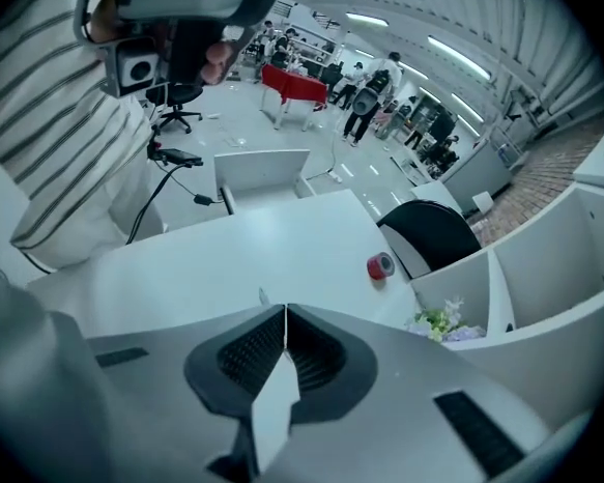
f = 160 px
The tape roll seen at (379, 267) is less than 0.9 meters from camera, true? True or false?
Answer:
true
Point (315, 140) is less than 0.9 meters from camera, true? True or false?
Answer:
false
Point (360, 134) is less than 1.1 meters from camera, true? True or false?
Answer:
false
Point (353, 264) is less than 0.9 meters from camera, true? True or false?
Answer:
true
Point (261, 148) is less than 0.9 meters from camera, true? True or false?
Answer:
false
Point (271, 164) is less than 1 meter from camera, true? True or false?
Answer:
true
